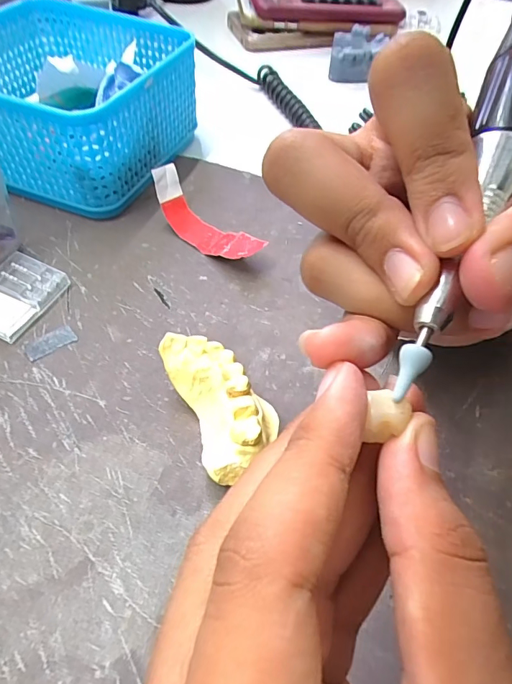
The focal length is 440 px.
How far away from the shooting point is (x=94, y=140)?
0.23 m

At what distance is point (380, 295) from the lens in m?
0.11

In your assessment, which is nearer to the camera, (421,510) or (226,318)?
(421,510)

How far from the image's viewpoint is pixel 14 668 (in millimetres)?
141

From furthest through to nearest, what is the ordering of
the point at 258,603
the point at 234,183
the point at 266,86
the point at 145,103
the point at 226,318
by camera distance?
the point at 266,86 > the point at 234,183 > the point at 145,103 > the point at 226,318 > the point at 258,603

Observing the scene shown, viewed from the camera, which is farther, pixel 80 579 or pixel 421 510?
pixel 80 579

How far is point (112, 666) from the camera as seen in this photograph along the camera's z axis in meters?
0.14

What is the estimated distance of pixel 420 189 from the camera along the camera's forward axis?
0.10 meters

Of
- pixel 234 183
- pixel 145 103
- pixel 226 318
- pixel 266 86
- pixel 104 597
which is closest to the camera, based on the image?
pixel 104 597

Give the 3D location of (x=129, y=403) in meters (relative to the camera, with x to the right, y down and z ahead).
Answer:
(-0.057, 0.028, 0.199)

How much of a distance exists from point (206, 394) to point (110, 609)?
0.09 m

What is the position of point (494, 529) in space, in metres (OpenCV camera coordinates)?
(0.095, 0.075, 0.178)

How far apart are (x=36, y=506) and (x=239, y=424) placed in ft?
0.28

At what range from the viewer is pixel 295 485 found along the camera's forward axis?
0.07m

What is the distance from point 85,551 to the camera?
16.3cm

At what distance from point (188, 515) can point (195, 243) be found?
154 millimetres

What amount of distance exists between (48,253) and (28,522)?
0.483 ft

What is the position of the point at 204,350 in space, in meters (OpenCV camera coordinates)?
(-0.023, 0.004, 0.195)

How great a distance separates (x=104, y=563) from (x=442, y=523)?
0.13 metres

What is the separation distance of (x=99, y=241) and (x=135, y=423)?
0.12m

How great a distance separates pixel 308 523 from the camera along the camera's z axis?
0.229 feet

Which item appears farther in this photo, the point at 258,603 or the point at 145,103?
the point at 145,103

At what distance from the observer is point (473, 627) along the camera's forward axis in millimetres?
71
